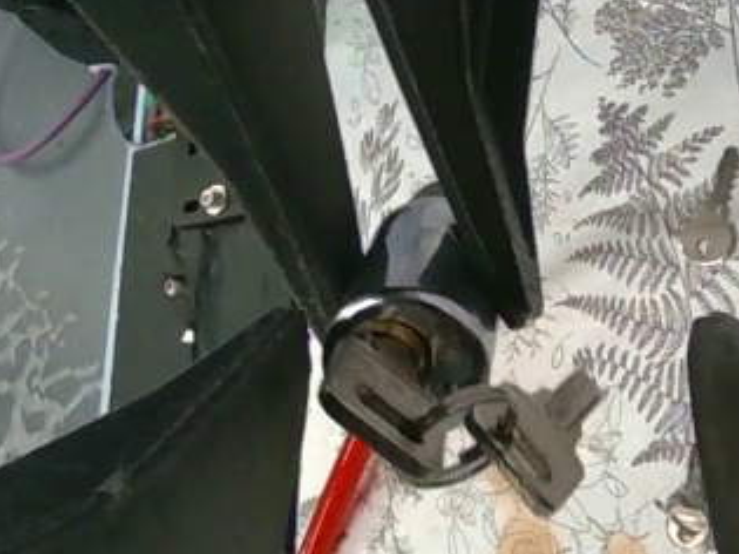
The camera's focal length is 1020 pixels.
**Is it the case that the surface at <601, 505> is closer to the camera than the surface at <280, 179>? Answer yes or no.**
No.

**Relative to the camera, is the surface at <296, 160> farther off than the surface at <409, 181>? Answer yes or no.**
No.

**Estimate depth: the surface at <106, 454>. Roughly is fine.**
95 mm.

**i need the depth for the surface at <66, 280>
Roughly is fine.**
586 mm.

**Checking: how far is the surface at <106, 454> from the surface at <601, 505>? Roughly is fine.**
294 mm.

